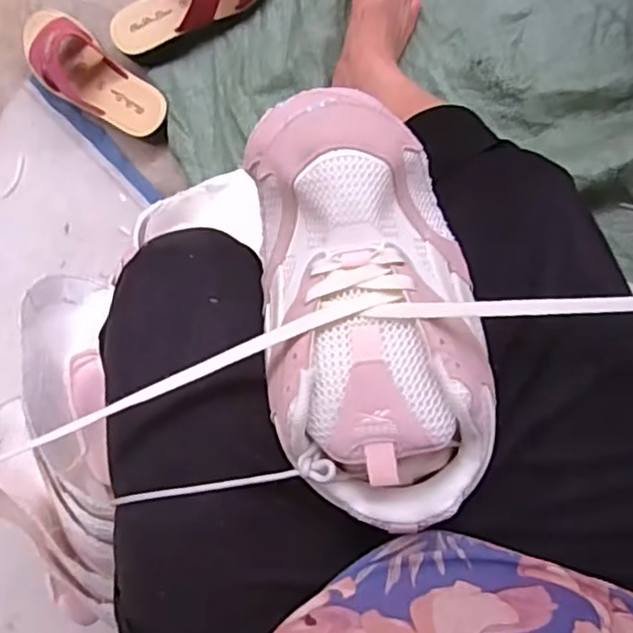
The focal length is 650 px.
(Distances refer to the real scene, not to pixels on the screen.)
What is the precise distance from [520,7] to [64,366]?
2.028 feet

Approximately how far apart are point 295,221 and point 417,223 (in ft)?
0.236

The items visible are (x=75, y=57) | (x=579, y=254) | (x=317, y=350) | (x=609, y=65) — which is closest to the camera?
(x=317, y=350)

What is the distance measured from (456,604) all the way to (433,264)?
17.9 centimetres

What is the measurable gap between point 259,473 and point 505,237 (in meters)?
0.205

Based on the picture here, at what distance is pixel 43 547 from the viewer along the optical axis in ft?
1.797

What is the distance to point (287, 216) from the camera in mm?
386

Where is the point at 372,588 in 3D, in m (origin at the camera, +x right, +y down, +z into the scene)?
(0.030, 0.144, 0.345)

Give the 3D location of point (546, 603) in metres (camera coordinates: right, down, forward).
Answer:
(0.109, 0.136, 0.307)

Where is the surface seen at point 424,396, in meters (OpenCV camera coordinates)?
(0.057, 0.042, 0.340)

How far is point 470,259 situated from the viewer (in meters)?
0.402

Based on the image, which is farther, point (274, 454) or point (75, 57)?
point (75, 57)

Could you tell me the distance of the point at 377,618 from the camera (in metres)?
0.312

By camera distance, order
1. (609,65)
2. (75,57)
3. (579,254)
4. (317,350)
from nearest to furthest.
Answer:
(317,350) < (579,254) < (609,65) < (75,57)

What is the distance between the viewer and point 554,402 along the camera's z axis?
367mm

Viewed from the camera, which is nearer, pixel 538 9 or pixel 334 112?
pixel 334 112

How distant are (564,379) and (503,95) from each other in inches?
17.77

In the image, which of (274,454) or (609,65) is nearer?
(274,454)

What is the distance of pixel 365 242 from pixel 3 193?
643mm

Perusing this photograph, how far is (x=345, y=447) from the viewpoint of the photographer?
34.2cm

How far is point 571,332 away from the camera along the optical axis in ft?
1.209

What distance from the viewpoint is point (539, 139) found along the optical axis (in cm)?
73.7

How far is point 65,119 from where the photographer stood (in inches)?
32.34
